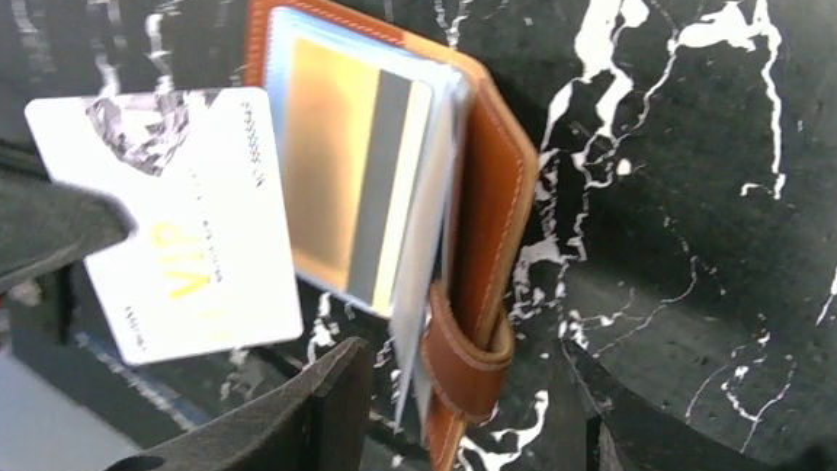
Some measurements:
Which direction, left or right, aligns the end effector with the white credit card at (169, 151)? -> left
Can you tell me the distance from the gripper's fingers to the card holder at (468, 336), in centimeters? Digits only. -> 0.6
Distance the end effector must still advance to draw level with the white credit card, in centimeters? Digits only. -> 4.2
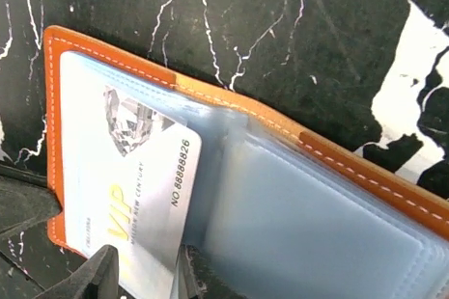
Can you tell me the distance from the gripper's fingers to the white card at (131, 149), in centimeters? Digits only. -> 3.7
